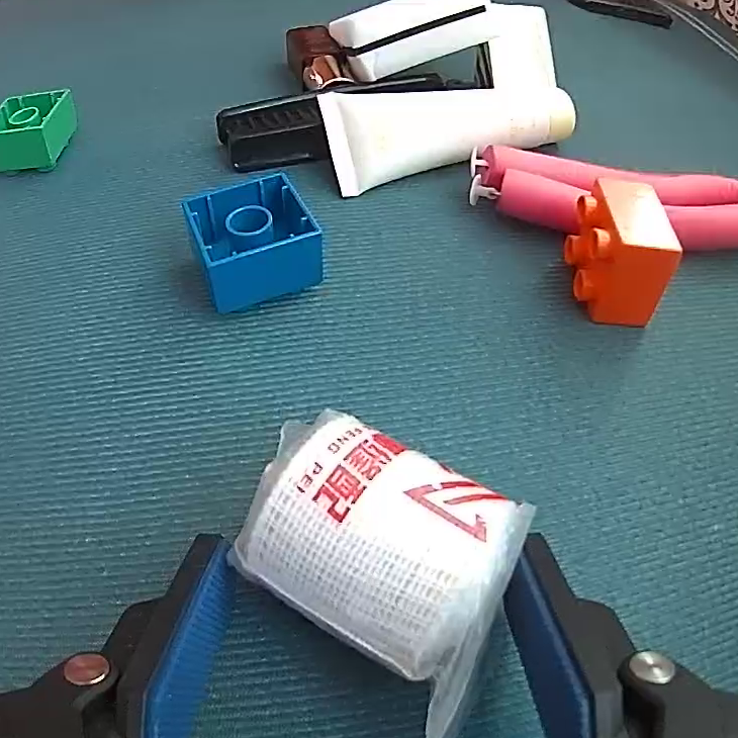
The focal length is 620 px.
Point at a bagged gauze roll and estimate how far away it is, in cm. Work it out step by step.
Pixel: (381, 544)
Edges: (244, 520), (485, 641)
Apparent span = sqrt((485 - 244)^2 + (641 - 520)^2) = 270 px
True span ≈ 4.5 cm
Depth = focal length * true span / apparent span = 620 * 4.5 / 270 = 10.3 cm
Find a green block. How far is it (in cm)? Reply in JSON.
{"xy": [22, 137], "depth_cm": 19.7}
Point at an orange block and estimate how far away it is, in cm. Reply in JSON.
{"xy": [623, 256], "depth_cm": 15.4}
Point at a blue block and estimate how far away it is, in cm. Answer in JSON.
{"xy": [258, 243], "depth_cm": 16.3}
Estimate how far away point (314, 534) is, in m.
0.098
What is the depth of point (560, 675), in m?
0.079
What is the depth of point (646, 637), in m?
0.120
